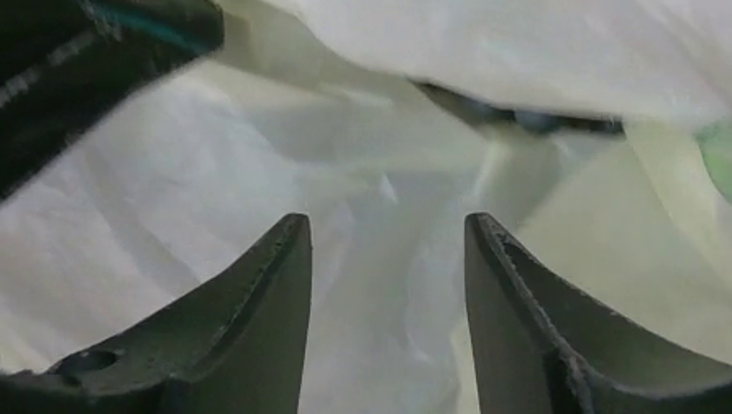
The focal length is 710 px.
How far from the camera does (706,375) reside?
0.066 m

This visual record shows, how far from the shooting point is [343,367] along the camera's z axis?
0.239 m

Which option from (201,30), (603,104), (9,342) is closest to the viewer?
(201,30)

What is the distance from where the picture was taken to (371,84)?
244 mm

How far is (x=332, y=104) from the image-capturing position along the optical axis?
24.2 centimetres

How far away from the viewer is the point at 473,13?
0.727ft

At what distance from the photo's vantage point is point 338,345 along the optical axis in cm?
23.9

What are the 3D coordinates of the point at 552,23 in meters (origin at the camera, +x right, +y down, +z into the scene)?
(0.058, -0.057, 0.215)

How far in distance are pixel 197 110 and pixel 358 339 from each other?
9.3 centimetres

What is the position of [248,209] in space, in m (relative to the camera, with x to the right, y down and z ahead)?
(-0.040, 0.000, 0.244)

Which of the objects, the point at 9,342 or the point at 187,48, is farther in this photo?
the point at 9,342

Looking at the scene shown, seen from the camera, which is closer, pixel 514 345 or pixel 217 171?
pixel 514 345

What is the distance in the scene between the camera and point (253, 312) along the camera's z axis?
0.094 metres

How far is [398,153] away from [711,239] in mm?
107

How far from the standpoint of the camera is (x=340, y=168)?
9.44 inches

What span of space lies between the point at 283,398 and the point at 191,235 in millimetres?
150

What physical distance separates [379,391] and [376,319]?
0.024 metres

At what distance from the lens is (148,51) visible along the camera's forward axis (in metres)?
0.166

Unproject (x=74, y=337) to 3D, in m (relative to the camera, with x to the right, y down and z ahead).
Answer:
(-0.105, 0.047, 0.266)

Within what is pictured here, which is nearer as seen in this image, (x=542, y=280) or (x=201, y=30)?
(x=542, y=280)

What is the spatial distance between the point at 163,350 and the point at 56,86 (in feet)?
0.314

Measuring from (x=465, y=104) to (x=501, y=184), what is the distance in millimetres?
31

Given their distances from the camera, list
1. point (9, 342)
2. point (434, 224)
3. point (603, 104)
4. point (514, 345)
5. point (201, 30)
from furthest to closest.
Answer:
point (9, 342)
point (434, 224)
point (603, 104)
point (201, 30)
point (514, 345)
